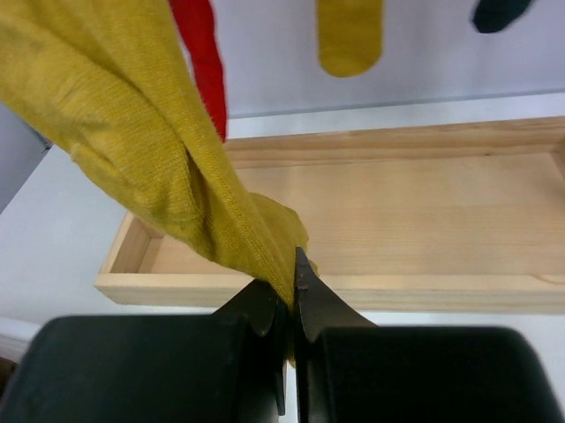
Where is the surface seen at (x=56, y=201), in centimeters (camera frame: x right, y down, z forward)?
(-37.9, -1.8, 56.0)

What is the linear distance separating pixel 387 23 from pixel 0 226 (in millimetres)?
675

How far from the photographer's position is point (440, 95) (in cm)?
57.8

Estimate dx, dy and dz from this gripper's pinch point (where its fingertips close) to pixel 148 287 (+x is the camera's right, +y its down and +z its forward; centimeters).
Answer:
(-14.9, 6.2, 21.9)

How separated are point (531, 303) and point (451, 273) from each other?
75mm

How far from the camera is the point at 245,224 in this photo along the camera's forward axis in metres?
0.088

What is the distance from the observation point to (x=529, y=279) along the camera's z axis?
302mm

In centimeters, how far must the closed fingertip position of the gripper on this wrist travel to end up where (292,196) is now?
32.8

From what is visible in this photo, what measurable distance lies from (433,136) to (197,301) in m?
0.359

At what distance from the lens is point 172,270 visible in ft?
1.413

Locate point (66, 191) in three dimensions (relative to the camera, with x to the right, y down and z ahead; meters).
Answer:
(-0.368, -0.034, 0.570)

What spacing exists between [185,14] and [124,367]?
30.5 centimetres

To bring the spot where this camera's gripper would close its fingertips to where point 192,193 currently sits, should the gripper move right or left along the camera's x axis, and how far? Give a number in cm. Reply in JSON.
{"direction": "left", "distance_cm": 2.6}

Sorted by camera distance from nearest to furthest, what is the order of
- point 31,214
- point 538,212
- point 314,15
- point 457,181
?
point 538,212
point 457,181
point 314,15
point 31,214

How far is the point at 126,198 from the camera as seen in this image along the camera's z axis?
0.310ft

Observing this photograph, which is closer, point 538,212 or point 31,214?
point 538,212

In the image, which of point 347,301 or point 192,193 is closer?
point 192,193

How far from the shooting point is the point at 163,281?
365 millimetres

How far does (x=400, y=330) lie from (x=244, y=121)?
615 millimetres

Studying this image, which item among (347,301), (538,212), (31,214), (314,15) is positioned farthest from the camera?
(31,214)

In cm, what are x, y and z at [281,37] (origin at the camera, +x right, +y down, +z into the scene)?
(-0.9, -27.2, 53.3)

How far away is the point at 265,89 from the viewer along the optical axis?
60.6cm

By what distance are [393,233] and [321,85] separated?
308 mm

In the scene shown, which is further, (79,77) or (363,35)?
(363,35)

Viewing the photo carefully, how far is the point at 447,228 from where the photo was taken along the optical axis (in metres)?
0.404

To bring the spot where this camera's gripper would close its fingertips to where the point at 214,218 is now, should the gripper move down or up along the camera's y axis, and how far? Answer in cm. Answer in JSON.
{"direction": "up", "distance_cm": 1.7}

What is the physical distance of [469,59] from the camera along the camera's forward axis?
1.736 feet
